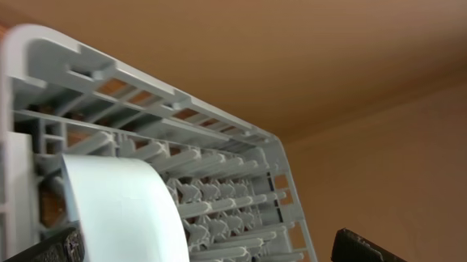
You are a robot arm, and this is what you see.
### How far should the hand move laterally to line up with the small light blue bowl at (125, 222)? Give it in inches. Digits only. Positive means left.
+1.4

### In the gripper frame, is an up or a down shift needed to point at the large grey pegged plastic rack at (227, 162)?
down

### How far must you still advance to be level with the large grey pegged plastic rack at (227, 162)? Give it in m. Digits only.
0.295

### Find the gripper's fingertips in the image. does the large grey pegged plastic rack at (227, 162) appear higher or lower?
higher

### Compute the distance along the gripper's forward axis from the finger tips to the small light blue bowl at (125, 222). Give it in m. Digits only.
0.020

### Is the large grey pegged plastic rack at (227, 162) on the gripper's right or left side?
right

